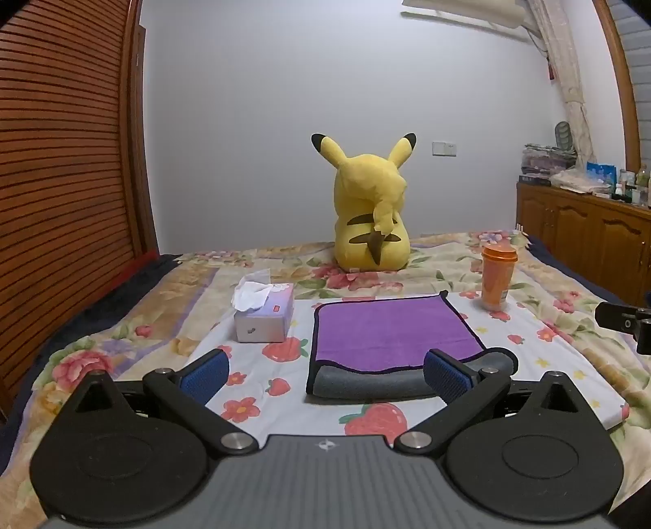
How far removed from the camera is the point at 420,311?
613mm

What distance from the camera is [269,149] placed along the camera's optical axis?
1713mm

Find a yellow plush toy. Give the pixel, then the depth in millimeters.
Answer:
[368, 211], 874 millimeters

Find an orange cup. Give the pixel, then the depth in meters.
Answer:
[497, 278], 0.567 meters

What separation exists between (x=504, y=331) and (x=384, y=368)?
268 mm

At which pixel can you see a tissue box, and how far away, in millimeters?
(265, 313), 520 millimeters

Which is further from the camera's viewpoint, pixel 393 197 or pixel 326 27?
pixel 326 27

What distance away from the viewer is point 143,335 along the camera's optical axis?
0.548 meters

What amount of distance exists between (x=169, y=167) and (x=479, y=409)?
2.131m

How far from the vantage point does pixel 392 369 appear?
434mm

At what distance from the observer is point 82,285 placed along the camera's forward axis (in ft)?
1.961

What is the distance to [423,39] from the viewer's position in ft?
4.768

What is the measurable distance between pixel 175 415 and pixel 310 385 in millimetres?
325

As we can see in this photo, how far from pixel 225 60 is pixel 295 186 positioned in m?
1.006

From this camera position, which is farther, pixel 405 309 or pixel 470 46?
pixel 470 46

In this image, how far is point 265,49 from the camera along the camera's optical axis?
4.808 ft

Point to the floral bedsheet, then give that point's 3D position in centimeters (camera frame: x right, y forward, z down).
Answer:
[261,386], at (-9.8, 41.4, 15.2)

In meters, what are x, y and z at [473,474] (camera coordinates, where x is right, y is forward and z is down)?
(0.028, 0.045, 0.037)

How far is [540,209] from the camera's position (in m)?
1.573

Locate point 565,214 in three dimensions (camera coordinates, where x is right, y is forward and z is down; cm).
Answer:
(137.1, 132.8, -39.2)

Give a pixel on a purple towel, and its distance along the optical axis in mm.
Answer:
[391,331], 543 mm

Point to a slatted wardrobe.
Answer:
(61, 183)

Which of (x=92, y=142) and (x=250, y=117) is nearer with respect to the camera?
(x=92, y=142)
